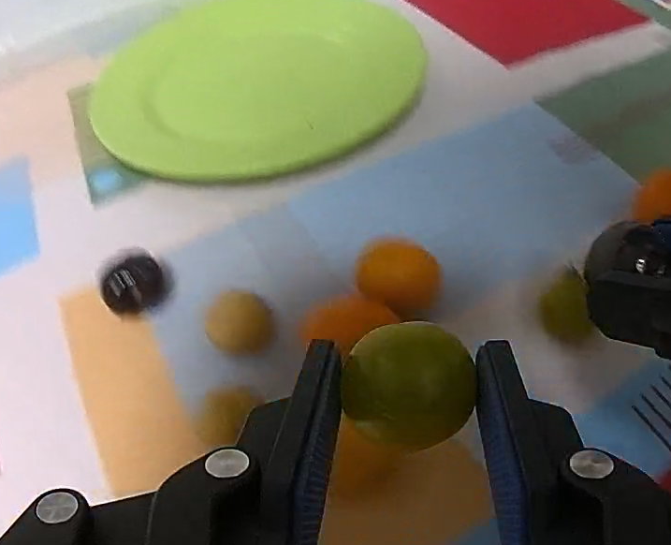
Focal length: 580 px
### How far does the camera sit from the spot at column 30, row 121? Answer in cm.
36.3 cm

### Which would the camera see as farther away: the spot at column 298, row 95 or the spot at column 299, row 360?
the spot at column 298, row 95

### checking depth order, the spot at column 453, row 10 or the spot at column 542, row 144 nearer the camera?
the spot at column 542, row 144

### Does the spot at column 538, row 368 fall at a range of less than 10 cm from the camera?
no

